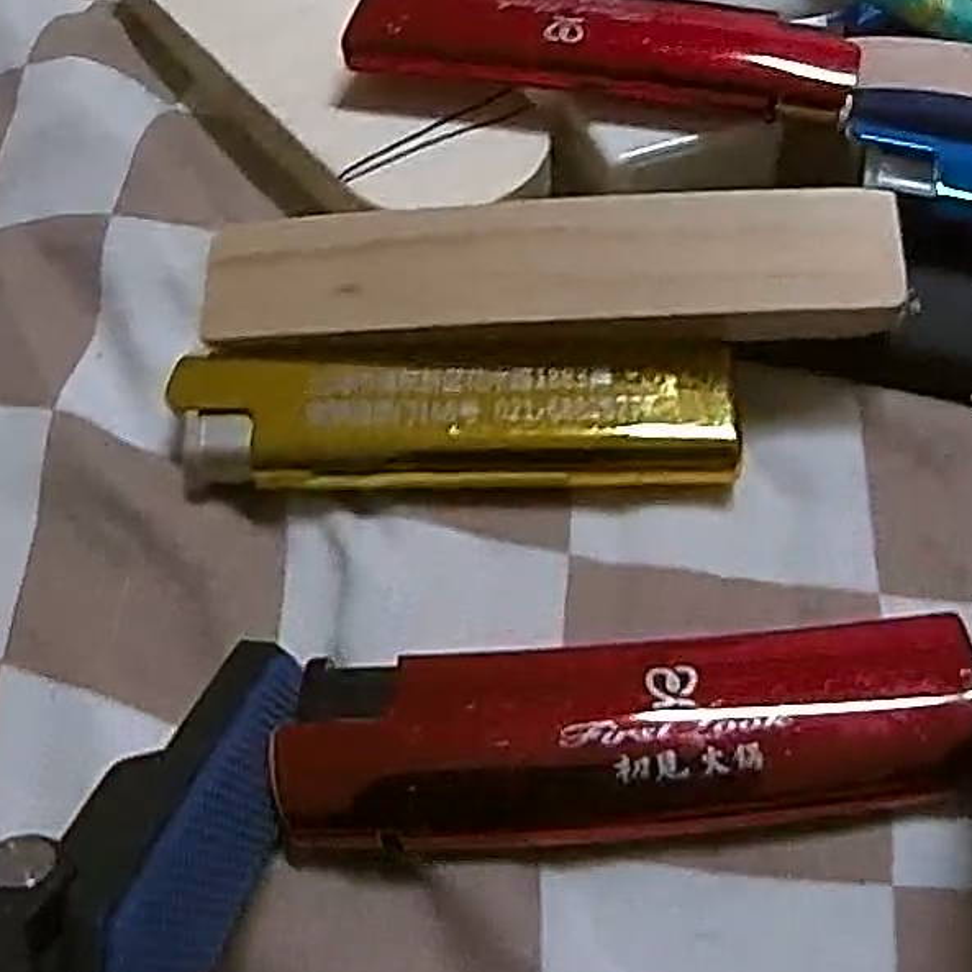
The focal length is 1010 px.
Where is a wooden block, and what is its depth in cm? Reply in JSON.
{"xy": [554, 284], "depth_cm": 13.0}
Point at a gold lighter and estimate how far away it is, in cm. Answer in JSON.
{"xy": [464, 423], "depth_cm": 12.8}
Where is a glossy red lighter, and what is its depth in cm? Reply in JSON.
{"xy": [644, 751], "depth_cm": 10.3}
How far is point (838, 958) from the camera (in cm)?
9.8
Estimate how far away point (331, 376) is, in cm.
13.0
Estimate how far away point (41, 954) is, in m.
0.060
